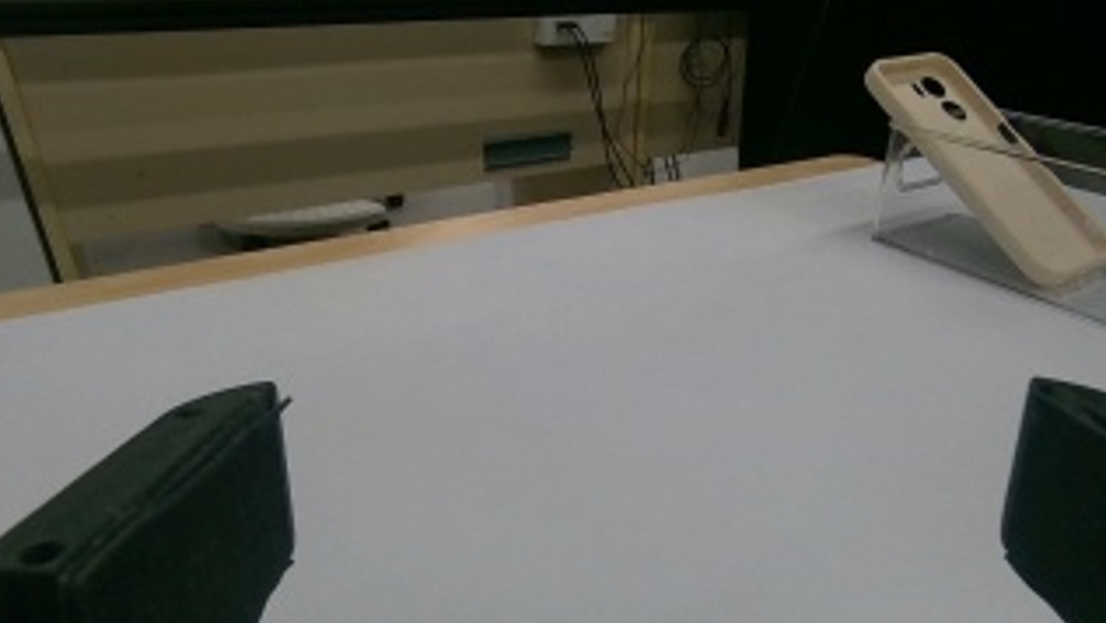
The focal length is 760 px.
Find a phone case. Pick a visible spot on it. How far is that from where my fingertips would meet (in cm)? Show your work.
Where the fingertips would meet: at (629, 414), depth ≈ 11.4 cm
Phone case: at (1034, 218), depth ≈ 42.3 cm
Forward = object depth - fingertip depth = 42.3 - 11.4 = 30.9 cm
Right of the fingertips ≈ 25.4 cm
Down from the fingertips ≈ -8.9 cm
Distance = √(forward² + right² + down²) = √(30.9² + 25.4² + (-8.9)²) = 41.0 cm
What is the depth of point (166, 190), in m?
1.320
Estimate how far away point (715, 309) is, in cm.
39.0
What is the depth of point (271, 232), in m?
1.783
